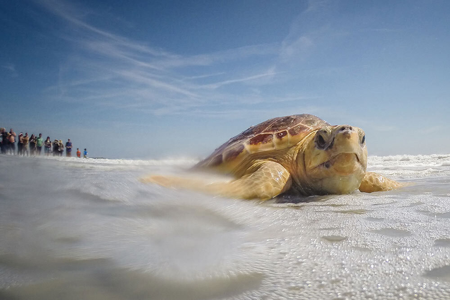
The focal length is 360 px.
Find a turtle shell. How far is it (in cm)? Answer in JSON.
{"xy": [263, 139], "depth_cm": 148.1}
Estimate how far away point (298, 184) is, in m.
1.415
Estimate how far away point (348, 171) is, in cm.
122.1
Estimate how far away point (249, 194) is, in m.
1.190
